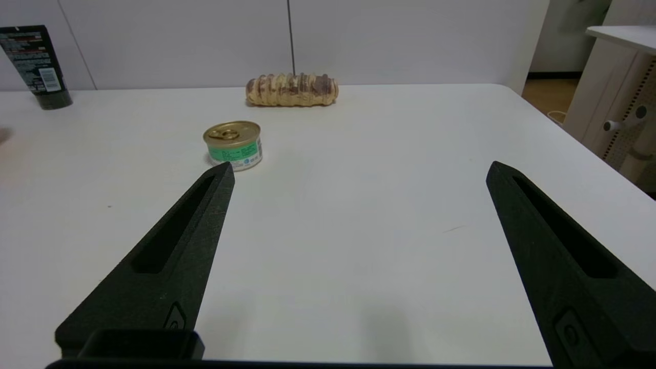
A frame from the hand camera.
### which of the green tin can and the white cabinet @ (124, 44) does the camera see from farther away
The white cabinet.

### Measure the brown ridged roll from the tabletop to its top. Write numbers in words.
Four centimetres.

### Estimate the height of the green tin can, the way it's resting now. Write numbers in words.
Four centimetres.

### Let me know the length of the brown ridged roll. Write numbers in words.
Fifteen centimetres.

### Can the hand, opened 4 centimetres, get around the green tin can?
Nope.

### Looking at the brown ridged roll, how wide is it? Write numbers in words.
Five centimetres.

